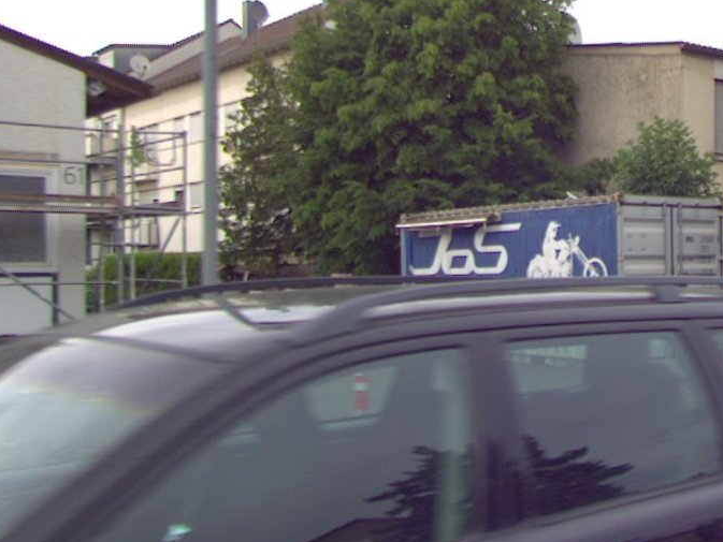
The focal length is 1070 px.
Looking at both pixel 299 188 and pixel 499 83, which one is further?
pixel 299 188

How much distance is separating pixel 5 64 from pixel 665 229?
972cm

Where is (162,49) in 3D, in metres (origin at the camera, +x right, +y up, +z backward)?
(-8.86, 9.80, -51.18)

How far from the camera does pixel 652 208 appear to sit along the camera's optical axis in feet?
52.0

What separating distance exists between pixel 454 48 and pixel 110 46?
109ft

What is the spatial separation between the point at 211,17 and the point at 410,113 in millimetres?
13666

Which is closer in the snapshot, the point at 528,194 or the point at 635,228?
the point at 635,228

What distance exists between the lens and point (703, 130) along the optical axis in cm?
2148

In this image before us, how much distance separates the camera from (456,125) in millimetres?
21929

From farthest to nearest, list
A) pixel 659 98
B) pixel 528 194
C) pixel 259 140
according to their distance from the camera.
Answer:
pixel 259 140
pixel 659 98
pixel 528 194

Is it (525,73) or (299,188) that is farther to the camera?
(299,188)

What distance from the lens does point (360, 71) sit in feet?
79.3

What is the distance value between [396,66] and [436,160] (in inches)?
87.8

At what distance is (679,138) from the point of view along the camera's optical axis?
17988 millimetres

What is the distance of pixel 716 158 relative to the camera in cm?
2171

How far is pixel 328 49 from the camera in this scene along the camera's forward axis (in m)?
24.3

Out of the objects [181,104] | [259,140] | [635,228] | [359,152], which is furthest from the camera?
[181,104]

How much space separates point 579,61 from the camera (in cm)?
2382

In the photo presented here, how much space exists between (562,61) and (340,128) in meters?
5.16

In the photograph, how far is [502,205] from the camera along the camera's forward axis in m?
17.9

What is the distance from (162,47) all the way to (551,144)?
32.2 metres

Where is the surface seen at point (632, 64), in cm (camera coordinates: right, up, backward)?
(586, 431, -2242)

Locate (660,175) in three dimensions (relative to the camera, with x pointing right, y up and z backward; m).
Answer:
(5.17, 1.60, -17.87)
